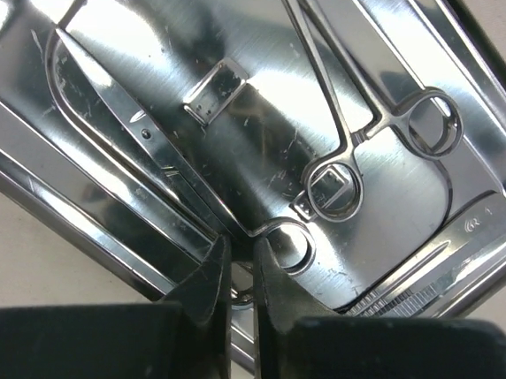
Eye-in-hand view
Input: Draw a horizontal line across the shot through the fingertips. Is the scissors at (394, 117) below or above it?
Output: above
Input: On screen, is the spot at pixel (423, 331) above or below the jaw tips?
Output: below
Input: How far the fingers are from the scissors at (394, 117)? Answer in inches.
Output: 3.2 in
